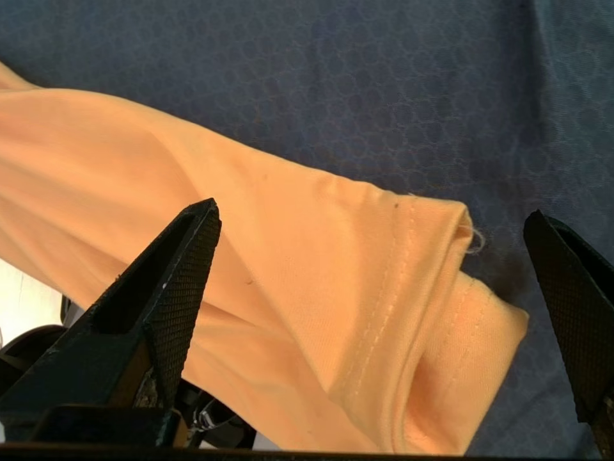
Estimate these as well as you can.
Operator: Who's closer to the camera, the spot at pixel (36,381) or the spot at pixel (357,392)?
Robot: the spot at pixel (36,381)
Operator: How far apart, point to point, are the spot at pixel (357,392) and the spot at pixel (397,374) in cm?
Robot: about 1.7 centimetres
Operator: i need the depth for the spot at pixel (421,114)
Answer in cm.
Robot: about 14.8 centimetres
Operator: For this image, is the spot at pixel (397,374) less than 6 centimetres away from the camera? Answer yes or no.
Robot: no
Operator: What's the distance to the spot at pixel (364,364) from the camera position in cm?
Robot: about 13.3 centimetres
